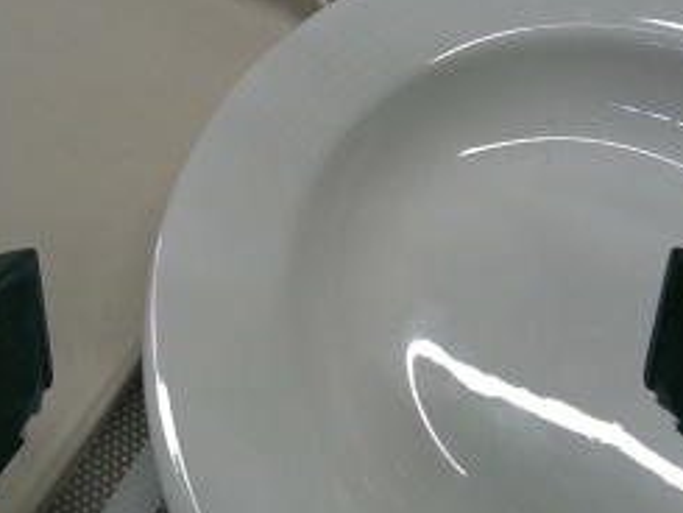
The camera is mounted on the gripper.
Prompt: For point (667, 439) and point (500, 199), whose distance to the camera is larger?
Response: point (500, 199)

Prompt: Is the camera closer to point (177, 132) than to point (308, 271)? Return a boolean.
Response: false

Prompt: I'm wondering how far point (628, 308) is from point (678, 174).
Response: roughly 0.044 m

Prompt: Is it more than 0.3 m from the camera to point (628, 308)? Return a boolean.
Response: false

